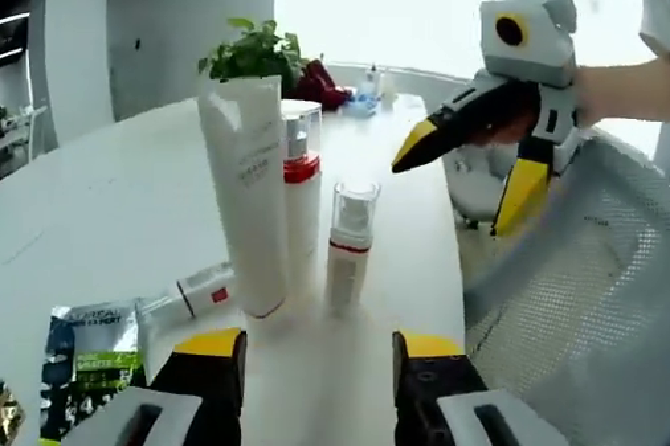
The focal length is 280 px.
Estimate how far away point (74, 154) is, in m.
0.609
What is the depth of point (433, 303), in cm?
24.0
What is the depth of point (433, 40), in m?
1.816
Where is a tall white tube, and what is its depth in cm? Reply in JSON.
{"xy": [241, 107], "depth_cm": 12.4}
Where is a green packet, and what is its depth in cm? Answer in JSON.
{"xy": [94, 359], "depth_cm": 15.7}
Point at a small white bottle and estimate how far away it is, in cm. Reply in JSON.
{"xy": [350, 242], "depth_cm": 18.3}
